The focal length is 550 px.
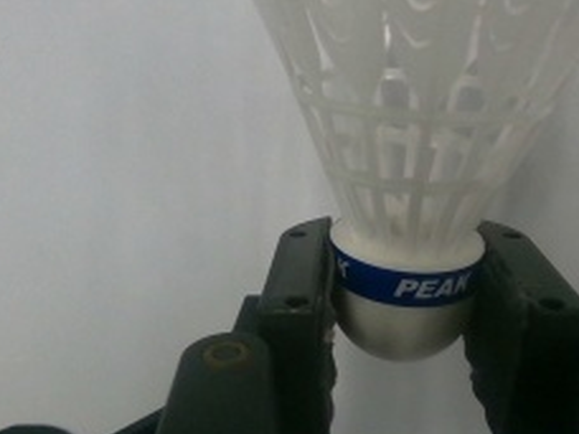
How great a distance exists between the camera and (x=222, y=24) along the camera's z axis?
0.150m

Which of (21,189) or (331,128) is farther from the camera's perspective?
(21,189)

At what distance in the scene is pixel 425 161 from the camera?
2.70 inches

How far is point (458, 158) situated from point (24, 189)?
0.127 m

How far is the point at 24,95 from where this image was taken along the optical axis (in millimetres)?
153

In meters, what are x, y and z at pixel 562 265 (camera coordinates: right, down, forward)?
(0.080, 0.014, 0.154)

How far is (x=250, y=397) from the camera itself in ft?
0.201

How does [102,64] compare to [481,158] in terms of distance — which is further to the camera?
[102,64]

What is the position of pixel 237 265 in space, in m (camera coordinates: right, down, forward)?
(-0.014, 0.014, 0.156)

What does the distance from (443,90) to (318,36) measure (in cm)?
1.5

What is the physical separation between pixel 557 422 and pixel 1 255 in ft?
0.473

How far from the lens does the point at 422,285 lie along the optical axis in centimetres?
7.9

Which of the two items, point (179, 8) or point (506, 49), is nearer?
point (506, 49)

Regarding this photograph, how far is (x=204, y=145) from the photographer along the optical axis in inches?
6.04

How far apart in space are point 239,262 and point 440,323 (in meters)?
0.081

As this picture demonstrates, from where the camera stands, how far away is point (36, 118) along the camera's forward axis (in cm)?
15.4

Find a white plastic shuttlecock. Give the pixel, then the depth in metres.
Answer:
[443,87], 0.062 metres

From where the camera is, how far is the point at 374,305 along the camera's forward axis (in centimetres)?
8.3
